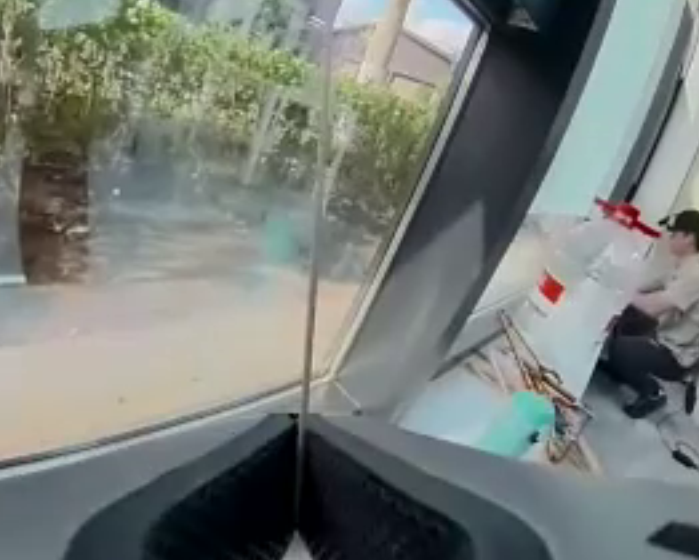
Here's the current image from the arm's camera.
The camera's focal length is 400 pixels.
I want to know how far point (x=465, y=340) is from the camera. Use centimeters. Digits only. 102.7
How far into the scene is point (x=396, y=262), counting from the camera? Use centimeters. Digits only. 57.3
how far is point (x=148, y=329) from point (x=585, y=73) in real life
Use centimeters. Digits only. 55.2
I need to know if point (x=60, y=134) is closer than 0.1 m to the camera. No
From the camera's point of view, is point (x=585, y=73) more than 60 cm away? No
